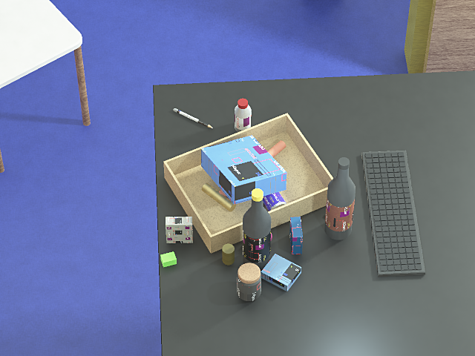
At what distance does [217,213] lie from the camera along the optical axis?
419.7cm

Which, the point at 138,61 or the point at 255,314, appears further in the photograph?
the point at 138,61

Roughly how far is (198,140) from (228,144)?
0.543ft

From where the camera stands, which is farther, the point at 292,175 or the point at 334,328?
the point at 292,175

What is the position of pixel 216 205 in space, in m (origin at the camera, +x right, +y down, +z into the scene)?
(-0.060, 0.079, 4.215)

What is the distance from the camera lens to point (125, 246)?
527.8 centimetres

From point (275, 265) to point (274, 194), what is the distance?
22.6 centimetres

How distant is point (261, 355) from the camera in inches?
153.97

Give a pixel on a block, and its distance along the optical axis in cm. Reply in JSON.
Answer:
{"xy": [168, 259], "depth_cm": 407.7}

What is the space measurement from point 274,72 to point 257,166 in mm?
1704

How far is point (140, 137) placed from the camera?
5.591m

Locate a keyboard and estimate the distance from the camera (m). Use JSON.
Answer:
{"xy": [392, 213], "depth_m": 4.183}

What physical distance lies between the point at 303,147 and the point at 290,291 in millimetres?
477

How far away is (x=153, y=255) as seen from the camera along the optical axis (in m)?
5.254

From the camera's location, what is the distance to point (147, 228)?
532.6cm

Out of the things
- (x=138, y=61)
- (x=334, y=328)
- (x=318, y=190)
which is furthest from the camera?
(x=138, y=61)

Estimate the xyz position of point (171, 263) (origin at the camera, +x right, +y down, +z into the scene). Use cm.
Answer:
(-18.1, 23.6, 408.6)

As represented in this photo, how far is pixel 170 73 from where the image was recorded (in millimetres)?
5793

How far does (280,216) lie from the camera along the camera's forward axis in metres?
4.150
